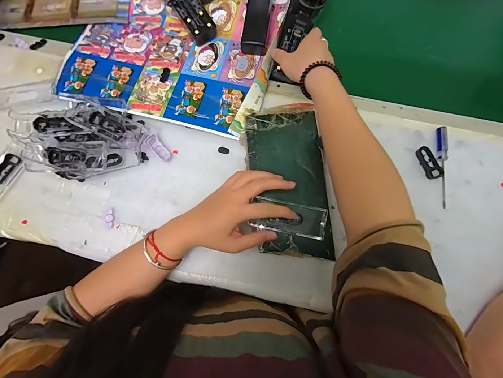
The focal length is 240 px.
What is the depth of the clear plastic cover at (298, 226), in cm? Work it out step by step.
Edges: (252, 202), (327, 217)
Physical span across the view ≈ 10.7 cm
Apparent span = √((327 - 252)² + (217 - 202)²) = 76 px
Depth = focal length · physical span / apparent span = 240 · 10.7 / 76 = 33.8 cm
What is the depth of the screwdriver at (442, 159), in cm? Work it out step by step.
Edges: (443, 126), (443, 208)
Physical span across the view ≈ 12.3 cm
Apparent span = 208 - 126 = 82 px
Depth = focal length · physical span / apparent span = 240 · 12.3 / 82 = 36.0 cm
